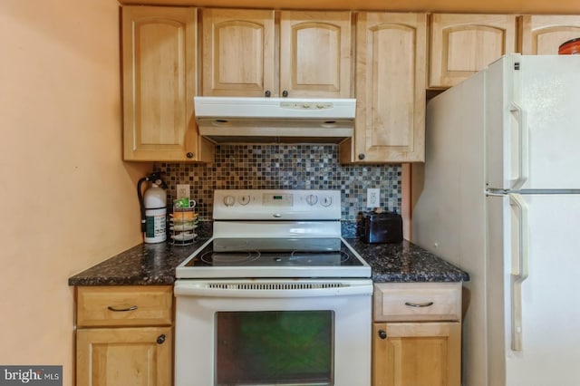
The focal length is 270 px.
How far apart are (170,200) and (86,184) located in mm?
572

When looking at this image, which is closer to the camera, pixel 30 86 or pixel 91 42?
pixel 30 86

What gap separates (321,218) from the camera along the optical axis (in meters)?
1.64

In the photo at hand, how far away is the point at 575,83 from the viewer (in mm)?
940

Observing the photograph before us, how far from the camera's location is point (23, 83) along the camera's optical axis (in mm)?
862

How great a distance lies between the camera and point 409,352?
112cm

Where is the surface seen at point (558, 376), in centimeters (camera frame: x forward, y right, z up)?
(97, 97, -66)

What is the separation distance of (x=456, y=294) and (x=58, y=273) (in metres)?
1.58

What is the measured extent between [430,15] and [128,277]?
6.24ft

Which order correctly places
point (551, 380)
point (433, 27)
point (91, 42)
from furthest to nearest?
1. point (433, 27)
2. point (91, 42)
3. point (551, 380)

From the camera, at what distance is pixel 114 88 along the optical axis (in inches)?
52.2

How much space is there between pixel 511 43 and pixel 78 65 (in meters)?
2.04

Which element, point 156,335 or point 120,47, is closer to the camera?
point 156,335

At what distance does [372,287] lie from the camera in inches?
42.9

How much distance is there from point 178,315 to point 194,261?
227mm

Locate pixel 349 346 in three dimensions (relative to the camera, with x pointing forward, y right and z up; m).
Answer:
(1.09, 0.24, -0.62)

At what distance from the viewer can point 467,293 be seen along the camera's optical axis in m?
1.17

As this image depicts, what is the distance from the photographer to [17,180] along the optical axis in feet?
2.79

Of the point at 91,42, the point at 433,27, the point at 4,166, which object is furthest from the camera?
the point at 433,27

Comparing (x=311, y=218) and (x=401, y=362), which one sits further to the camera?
(x=311, y=218)

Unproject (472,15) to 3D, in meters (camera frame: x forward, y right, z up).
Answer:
(1.39, 0.95, 0.92)

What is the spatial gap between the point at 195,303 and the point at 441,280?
1018 mm

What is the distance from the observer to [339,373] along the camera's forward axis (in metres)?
1.09
